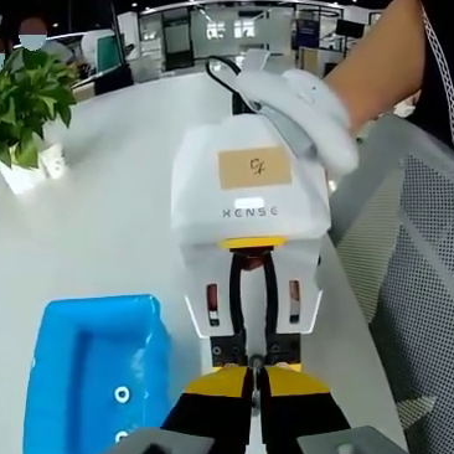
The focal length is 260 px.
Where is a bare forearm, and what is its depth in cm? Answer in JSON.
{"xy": [380, 73], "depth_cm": 18.5}
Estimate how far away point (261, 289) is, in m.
0.26
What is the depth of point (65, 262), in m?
0.29
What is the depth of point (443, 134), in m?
0.20
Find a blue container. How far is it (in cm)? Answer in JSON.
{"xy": [98, 387], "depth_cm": 18.4}
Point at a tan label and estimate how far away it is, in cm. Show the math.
Location: (264, 166)
Edges: (220, 170), (289, 164)
Apparent size = √((289 − 220)² + (170 − 164)²) = 69 px
Physical size ≈ 2.4 cm
Depth = focal length × physical size / apparent size = 260 × 2.4 / 69 = 9.0 cm
